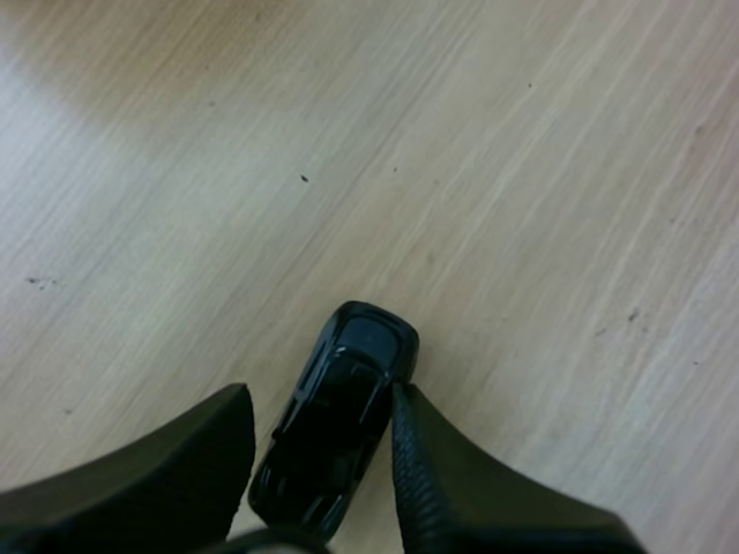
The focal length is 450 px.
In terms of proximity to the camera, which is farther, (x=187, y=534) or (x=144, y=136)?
(x=144, y=136)

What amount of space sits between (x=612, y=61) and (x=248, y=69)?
12.2 centimetres

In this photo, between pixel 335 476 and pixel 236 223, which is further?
pixel 236 223

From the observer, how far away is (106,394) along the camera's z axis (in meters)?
0.14

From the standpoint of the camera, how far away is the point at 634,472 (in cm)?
13.1

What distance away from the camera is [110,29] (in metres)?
0.15

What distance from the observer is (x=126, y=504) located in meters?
0.06

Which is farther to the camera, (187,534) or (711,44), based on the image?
(711,44)

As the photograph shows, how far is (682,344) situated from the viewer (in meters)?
0.14

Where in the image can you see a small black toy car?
(335,420)

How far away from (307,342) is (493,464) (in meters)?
0.08

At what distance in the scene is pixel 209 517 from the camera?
91 mm

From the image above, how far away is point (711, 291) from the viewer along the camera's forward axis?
137 mm

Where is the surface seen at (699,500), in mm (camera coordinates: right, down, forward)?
(95, 64, 129)

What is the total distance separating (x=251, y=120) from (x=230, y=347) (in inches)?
2.96

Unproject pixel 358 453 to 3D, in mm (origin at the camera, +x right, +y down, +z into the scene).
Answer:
(-4, 47, 121)

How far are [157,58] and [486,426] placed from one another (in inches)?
6.43

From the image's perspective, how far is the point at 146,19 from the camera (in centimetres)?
15.5
